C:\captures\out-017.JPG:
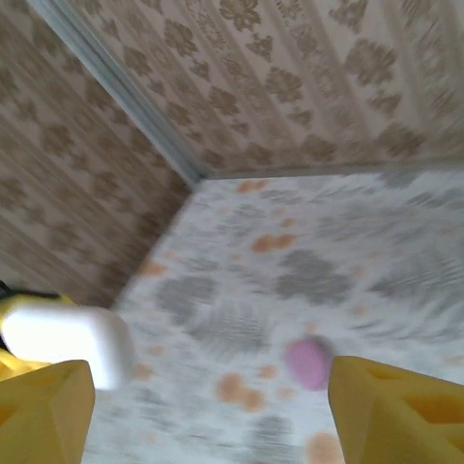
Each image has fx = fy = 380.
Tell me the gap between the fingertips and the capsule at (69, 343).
approx. 0.091m
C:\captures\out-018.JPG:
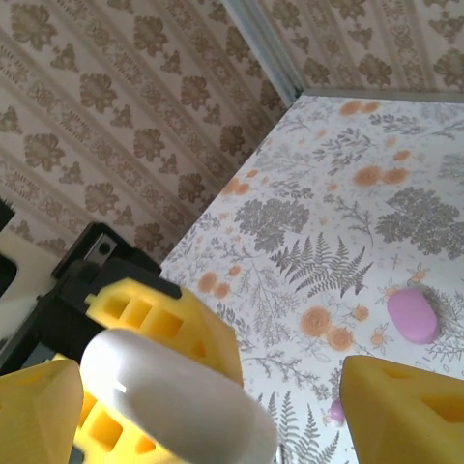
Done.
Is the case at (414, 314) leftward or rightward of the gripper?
right
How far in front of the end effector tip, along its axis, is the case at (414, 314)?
approx. 0.247m
